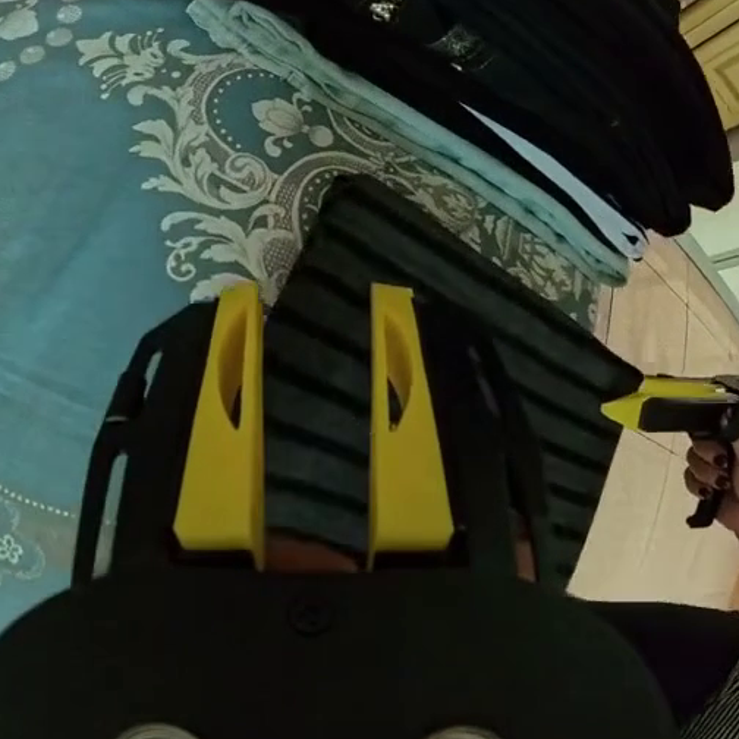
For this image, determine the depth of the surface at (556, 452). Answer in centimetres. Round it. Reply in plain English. Measured from the camera, the surface at (556, 452) is 46 centimetres away.
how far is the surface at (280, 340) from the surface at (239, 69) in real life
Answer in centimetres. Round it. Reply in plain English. The distance from the surface at (239, 69) to the surface at (280, 340) is 30 centimetres.
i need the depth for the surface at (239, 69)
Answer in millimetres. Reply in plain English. The surface at (239, 69) is at a depth of 345 millimetres.
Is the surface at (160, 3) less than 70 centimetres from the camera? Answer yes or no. Yes
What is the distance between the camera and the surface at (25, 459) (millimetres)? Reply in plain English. The z-distance from the camera to the surface at (25, 459) is 261 millimetres.
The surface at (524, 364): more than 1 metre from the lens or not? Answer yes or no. No
